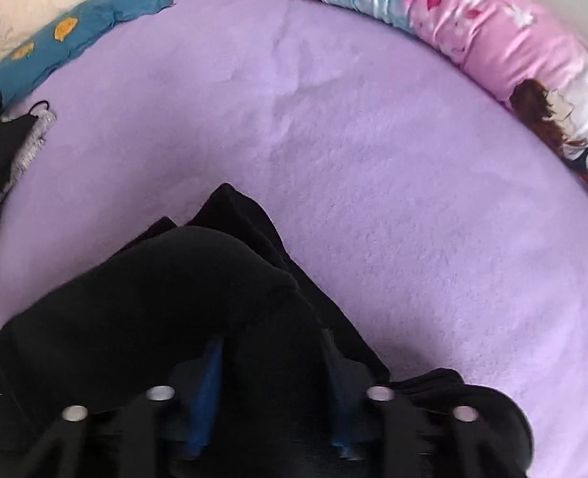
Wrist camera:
<question>How long would a straight line from the spot at column 307, row 264 to the spot at column 241, row 124 be? Report lengths in mm. Answer in JSON.</question>
<answer>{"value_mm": 199}</answer>
<question>What's the range from the camera to the spot at column 451, row 211? Report lengths in mm. Answer in JSON.</question>
<answer>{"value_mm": 267}</answer>
<question>The spot at column 307, row 264 or the spot at column 317, row 94: which one is nearer the camera? Answer in JSON.</question>
<answer>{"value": "spot at column 307, row 264"}</answer>
<question>What depth would a depth sensor at the camera report for the spot at column 346, row 96? Report lengths in mm. Answer in JSON.</question>
<answer>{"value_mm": 349}</answer>
<question>ok so the spot at column 497, row 313 and the spot at column 241, row 124, which one is further away from the camera in this shot
Answer in JSON.</question>
<answer>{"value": "spot at column 241, row 124"}</answer>
<question>Estimate the distance between the camera and the spot at column 286, row 131. Report lengths in mm. Answer in JSON.</question>
<answer>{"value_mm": 326}</answer>
